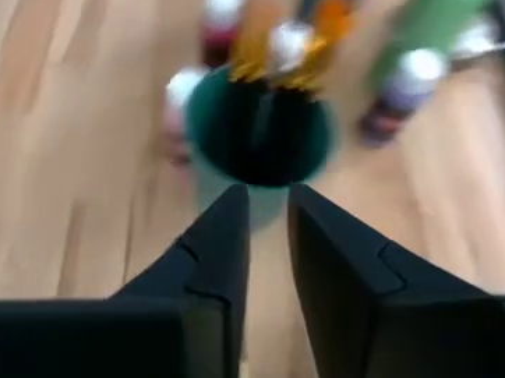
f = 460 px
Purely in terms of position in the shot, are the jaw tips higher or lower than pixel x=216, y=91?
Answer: lower
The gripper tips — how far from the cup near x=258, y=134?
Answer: 7.2 in
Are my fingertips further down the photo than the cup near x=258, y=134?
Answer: yes
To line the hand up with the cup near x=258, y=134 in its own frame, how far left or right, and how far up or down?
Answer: 0.2 in right, then 1.9 in down
